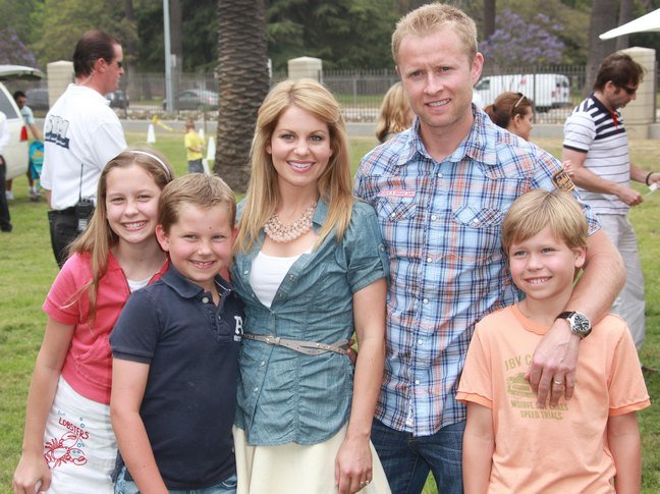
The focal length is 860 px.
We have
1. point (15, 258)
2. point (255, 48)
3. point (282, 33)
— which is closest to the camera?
point (15, 258)

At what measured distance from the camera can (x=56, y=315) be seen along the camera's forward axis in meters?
2.85

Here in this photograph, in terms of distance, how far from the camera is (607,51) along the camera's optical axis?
925 inches

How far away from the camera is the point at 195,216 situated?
2.74 metres

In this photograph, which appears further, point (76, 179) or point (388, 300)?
point (76, 179)

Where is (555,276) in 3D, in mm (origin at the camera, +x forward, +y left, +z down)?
(2617, -685, 90)

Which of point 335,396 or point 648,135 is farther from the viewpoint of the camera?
point 648,135

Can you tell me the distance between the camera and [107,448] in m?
2.95

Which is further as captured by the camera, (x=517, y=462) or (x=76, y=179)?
(x=76, y=179)

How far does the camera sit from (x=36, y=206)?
14.9 m

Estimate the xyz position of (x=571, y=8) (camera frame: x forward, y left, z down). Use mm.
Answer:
(47469, -13316, -13120)

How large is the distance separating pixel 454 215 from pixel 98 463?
1.47 metres

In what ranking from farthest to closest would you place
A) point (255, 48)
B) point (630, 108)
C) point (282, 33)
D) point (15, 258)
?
point (282, 33) > point (630, 108) > point (255, 48) > point (15, 258)

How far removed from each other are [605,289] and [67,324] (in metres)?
1.74

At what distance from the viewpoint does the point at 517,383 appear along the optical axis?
261 centimetres

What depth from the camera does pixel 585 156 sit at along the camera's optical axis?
6.09 metres

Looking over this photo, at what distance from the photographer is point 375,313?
2775 millimetres

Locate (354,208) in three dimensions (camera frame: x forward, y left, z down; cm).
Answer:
(283, -8, -13)

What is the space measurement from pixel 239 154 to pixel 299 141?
1169 centimetres

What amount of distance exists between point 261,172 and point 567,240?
1022 millimetres

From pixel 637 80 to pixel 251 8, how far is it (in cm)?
921

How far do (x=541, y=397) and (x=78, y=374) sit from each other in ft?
4.98

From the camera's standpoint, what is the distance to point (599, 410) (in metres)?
2.56
